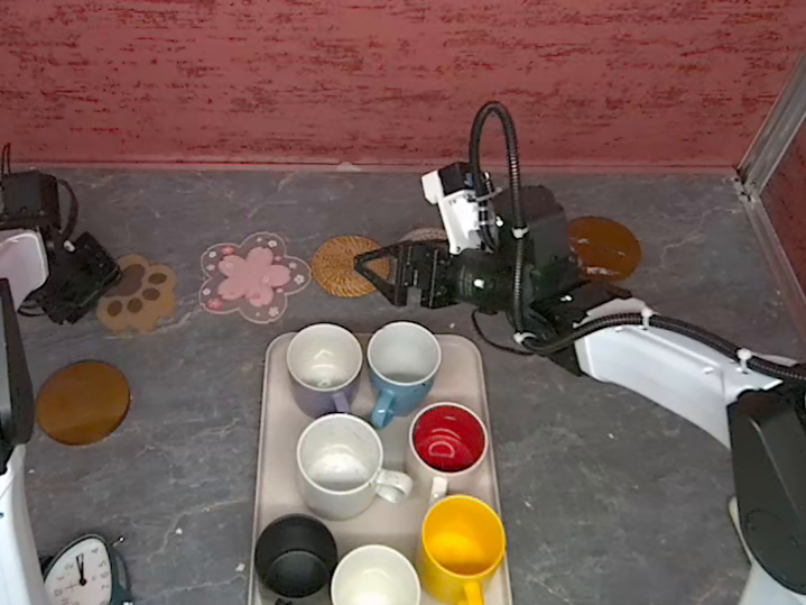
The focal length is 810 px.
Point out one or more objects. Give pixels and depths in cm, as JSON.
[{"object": "blue mug", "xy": [405, 358], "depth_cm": 95.7}, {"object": "white mug purple outside", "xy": [324, 360], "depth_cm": 98.9}, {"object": "pink flower coaster", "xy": [253, 277], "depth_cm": 111.3}, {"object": "brown wicker round coaster", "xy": [334, 268], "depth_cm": 111.4}, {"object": "brown glossy round coaster", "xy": [602, 246], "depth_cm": 113.6}, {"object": "yellow mug", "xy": [462, 538], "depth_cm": 86.4}]
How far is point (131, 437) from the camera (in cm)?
96.8
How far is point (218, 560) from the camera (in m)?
0.875
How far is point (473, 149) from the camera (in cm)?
79.5
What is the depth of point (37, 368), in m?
1.020
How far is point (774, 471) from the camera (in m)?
0.497
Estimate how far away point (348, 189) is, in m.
1.222
